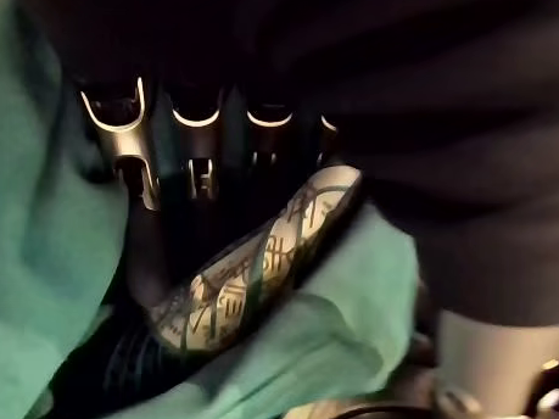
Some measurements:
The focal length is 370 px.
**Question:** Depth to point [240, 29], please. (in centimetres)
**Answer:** 6.4

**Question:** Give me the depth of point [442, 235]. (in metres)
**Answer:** 0.068

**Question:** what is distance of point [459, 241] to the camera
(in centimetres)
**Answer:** 6.8

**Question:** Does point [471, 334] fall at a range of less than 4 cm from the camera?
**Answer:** No.

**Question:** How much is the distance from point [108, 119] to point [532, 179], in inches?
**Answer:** 3.3

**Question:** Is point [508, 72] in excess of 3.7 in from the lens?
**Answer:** No.

